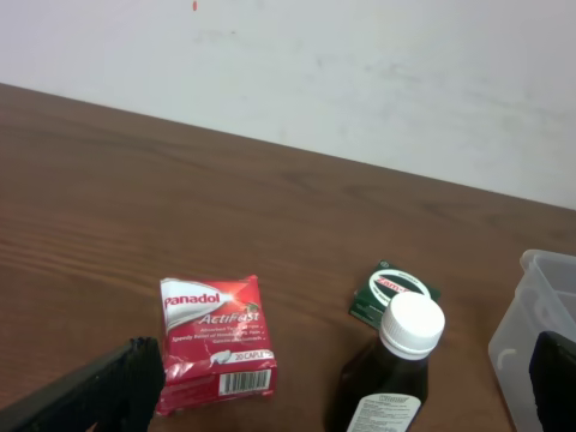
1. hmm, the container at pixel <551, 313>... left of my hand or right?
My answer: right.
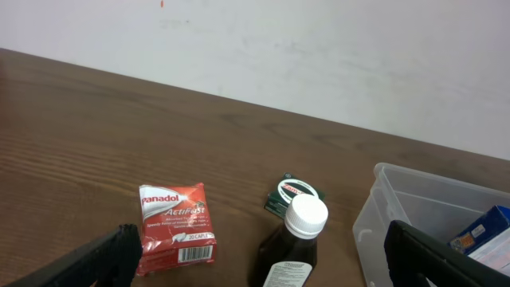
2. hmm, the red Panadol box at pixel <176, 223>... left of my hand or right?
My answer: left.
